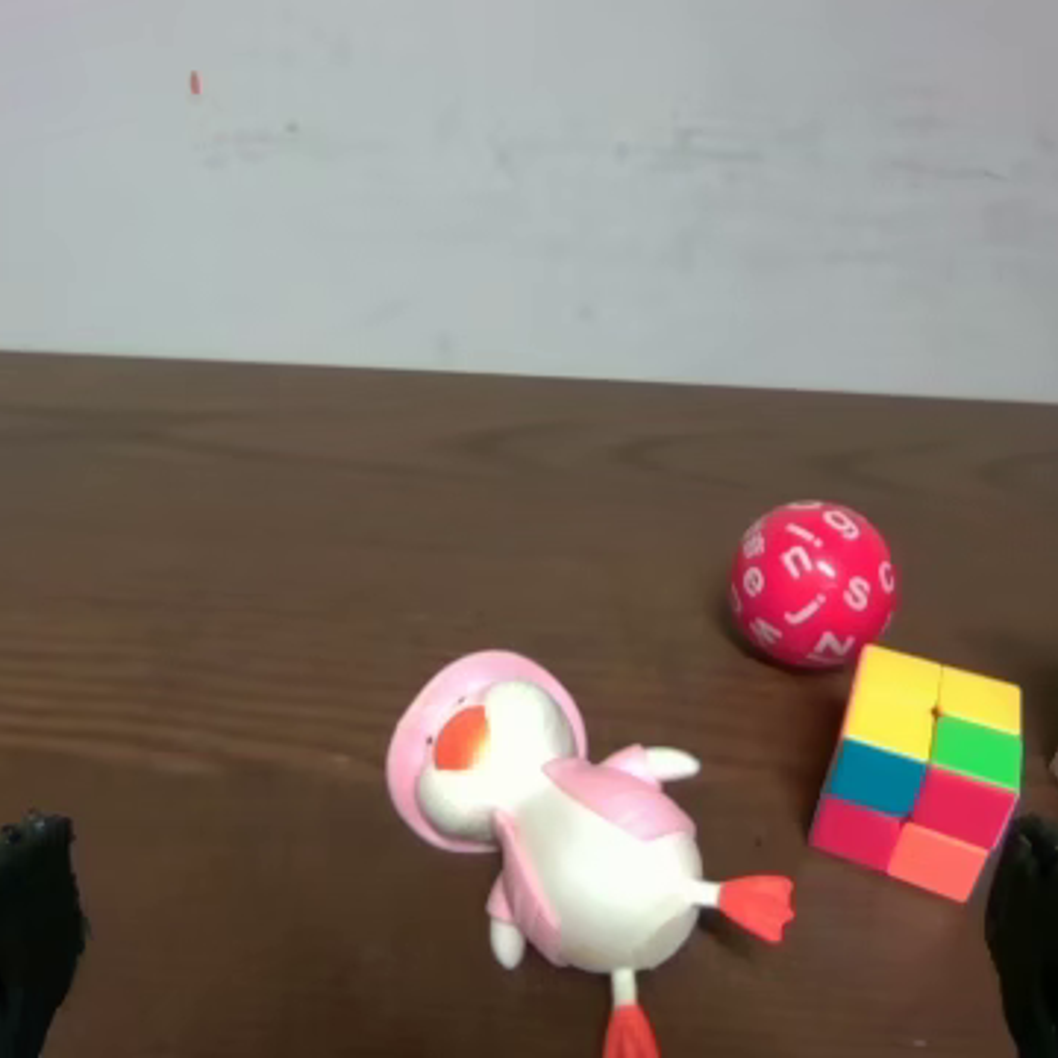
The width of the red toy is 6 cm.
